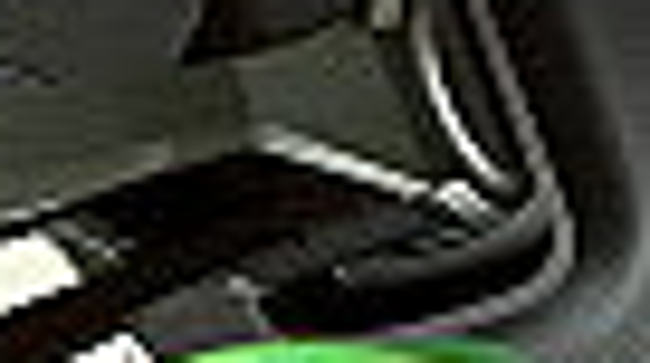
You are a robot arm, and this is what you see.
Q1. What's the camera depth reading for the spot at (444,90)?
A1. 374mm.

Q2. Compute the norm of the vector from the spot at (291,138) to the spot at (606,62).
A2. 168mm.

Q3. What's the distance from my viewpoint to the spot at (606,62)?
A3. 402mm.

